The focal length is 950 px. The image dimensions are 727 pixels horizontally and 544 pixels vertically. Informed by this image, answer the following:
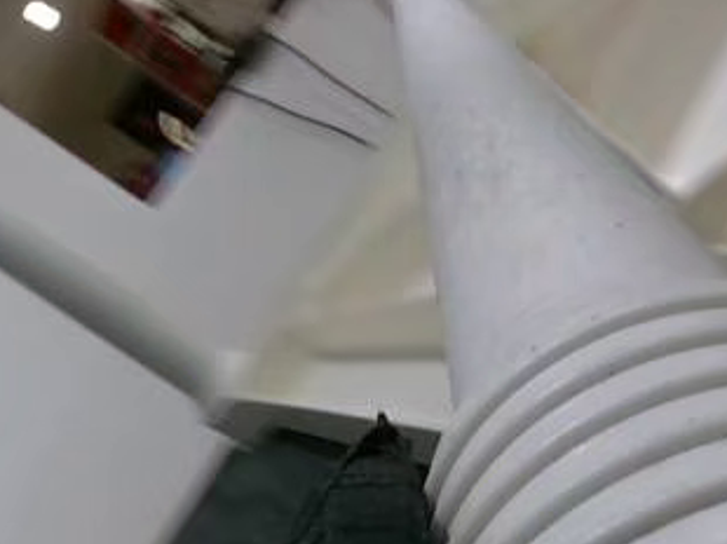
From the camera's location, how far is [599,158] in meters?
0.128

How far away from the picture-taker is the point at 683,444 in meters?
0.061

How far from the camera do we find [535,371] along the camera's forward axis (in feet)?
0.245

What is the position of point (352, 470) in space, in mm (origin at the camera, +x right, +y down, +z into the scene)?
(-1, 17, 80)

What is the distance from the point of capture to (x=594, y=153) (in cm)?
13.1

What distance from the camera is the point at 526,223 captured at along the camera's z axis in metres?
0.115

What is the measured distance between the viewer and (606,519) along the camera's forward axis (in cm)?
5.9

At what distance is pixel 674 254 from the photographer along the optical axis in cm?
9.6

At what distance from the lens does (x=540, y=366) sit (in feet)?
0.245

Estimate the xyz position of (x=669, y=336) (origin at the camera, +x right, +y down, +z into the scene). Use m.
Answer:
(0.022, 0.005, 0.070)

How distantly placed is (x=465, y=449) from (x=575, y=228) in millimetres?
41

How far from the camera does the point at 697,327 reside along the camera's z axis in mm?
70

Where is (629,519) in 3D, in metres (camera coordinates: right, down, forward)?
(0.017, 0.015, 0.058)
